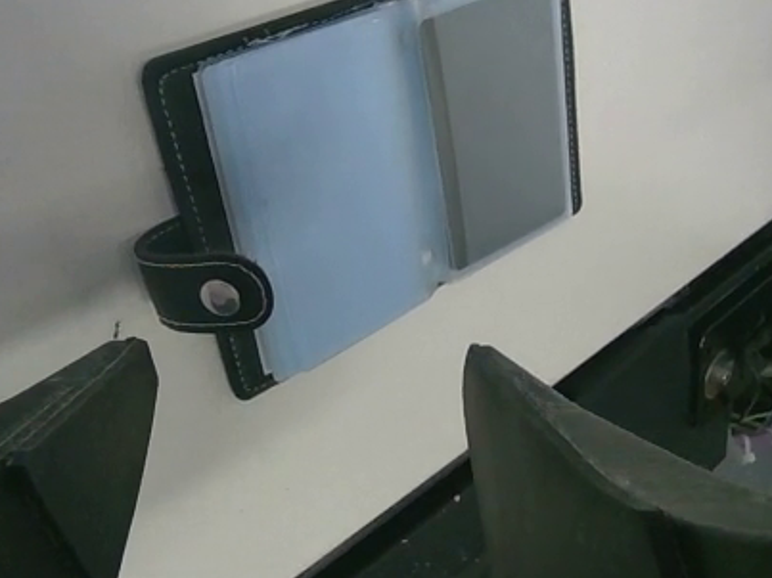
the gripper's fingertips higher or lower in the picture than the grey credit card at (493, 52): lower
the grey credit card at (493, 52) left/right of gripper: right
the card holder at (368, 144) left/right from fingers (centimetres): right: 1.5
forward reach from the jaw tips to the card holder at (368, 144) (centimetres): 8.4
